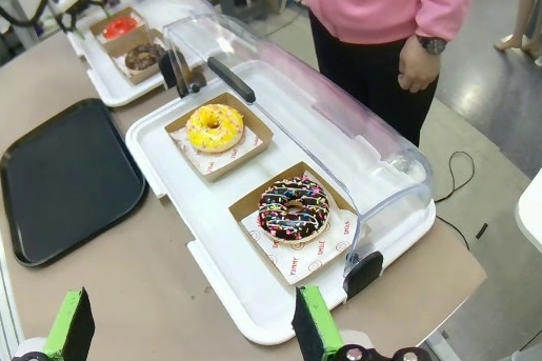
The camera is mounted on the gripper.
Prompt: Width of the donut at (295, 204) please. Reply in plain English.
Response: It measures about 3.6 in.

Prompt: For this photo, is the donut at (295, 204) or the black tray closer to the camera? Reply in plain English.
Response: The donut, by the look of it.

